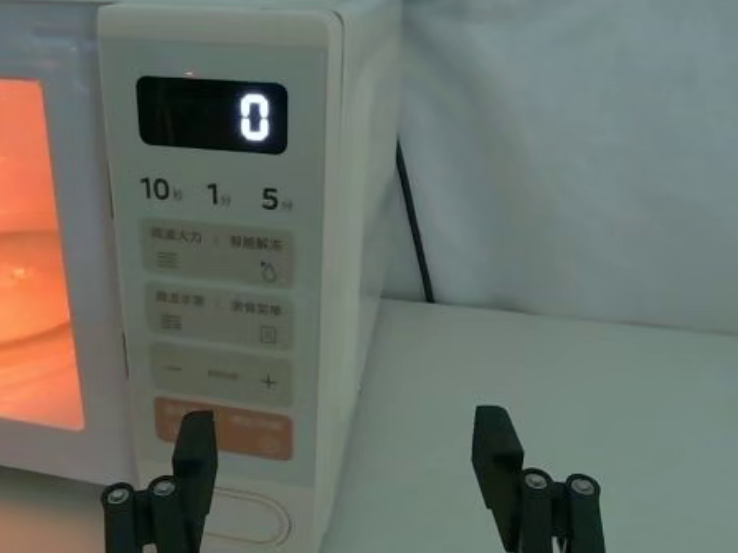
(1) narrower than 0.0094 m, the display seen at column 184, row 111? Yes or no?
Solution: no
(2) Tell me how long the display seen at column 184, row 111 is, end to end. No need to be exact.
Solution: 0.05 m
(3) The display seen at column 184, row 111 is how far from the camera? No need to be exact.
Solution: 0.22 m
